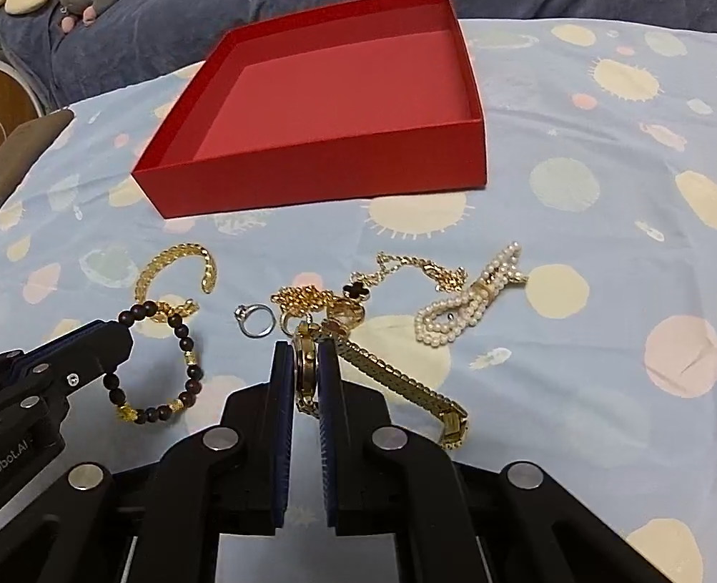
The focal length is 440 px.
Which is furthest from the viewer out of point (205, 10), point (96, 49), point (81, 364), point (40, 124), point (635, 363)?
point (96, 49)

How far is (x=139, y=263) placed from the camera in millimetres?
290

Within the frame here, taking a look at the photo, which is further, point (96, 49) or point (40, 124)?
point (96, 49)

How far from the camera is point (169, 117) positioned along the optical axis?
0.32 meters

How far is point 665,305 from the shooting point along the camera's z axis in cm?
19.1

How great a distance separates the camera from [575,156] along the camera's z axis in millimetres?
261

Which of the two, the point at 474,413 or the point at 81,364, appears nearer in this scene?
the point at 81,364

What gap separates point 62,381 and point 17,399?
2.5 centimetres

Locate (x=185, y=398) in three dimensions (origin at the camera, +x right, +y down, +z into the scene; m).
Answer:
(-0.091, 0.060, 0.219)

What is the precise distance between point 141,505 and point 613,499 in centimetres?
17.8

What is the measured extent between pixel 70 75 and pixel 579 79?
1.25m

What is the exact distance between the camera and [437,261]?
241mm

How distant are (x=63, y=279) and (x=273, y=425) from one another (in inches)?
12.19

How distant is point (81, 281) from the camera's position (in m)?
0.29

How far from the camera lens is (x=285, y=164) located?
0.26m

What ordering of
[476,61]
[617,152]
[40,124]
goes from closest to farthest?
[617,152] → [476,61] → [40,124]

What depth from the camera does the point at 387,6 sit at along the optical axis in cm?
37.1

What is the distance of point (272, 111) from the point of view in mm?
365

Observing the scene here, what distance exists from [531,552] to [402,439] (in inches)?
1.38

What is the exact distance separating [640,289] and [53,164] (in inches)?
23.05

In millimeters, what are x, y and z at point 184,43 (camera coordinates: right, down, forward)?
(-395, -571, 846)

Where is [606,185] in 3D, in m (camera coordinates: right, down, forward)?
(0.159, -0.061, 0.241)

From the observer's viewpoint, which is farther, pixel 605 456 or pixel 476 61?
pixel 476 61
